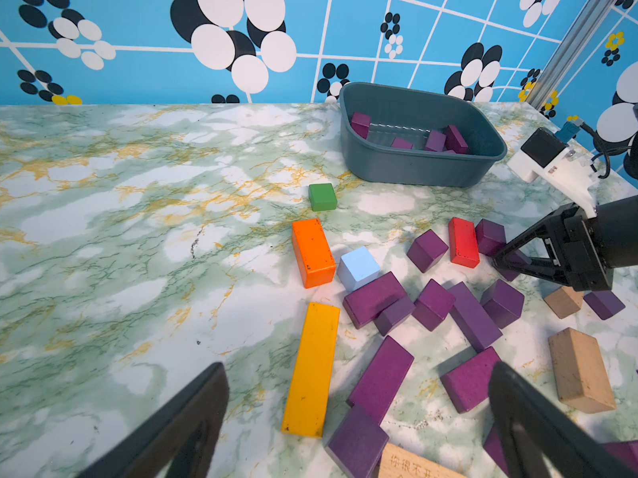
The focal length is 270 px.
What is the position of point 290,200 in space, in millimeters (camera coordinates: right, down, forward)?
(-32, -46, 338)

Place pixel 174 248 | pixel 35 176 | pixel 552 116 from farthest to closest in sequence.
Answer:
pixel 552 116 > pixel 35 176 > pixel 174 248

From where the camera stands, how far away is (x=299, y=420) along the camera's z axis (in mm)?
199

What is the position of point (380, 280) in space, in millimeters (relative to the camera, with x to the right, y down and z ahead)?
(65, 39, 271)

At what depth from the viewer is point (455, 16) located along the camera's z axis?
0.453m

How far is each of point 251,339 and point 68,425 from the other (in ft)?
0.384

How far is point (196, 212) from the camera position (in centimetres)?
31.4

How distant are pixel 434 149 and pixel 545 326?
10.88 inches

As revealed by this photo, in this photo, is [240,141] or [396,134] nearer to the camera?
[240,141]

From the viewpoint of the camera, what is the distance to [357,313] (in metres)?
0.249

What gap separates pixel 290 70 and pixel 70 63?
280 millimetres

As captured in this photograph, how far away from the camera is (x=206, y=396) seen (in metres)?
0.092

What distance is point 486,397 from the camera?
0.216 m

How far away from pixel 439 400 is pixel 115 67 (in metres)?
0.530

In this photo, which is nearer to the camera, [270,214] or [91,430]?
[91,430]

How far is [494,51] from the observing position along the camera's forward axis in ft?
1.736

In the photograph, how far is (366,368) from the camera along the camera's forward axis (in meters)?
0.224

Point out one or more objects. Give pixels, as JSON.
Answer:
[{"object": "tan plain-wood rectangular block", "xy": [417, 466]}]
